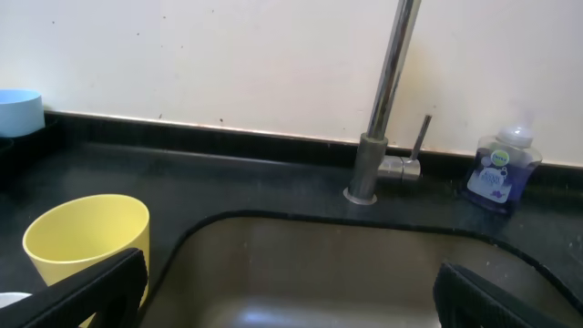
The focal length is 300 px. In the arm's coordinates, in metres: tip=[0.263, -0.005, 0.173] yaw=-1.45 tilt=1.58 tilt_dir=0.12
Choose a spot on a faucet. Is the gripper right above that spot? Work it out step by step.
Faucet: pixel (383, 119)
Going straight down, the gripper lands: below the picture
Offset right in the picture: about 0.120 m
Offset up in the picture: about 0.303 m
Picture right, in the arm's axes = (cos(yaw), sin(yaw)) = (cos(-1.45), sin(-1.45)) = (0.121, -0.993)
Picture up, in the arm's axes = (-sin(yaw), cos(yaw)) = (0.993, 0.121)
Move = offset right * picture right + offset up * picture up = 0.120 * (0.121, -0.993) + 0.303 * (0.993, 0.121) = (0.315, -0.082) m
Goal = tip + move = (0.263, -0.005) + (0.315, -0.082) = (0.578, -0.087) m
Distance to move = sqrt(0.315^2 + (-0.082)^2) = 0.325 m
Lined up (within 0.02 m)? 0.325 >= 0.02, so no
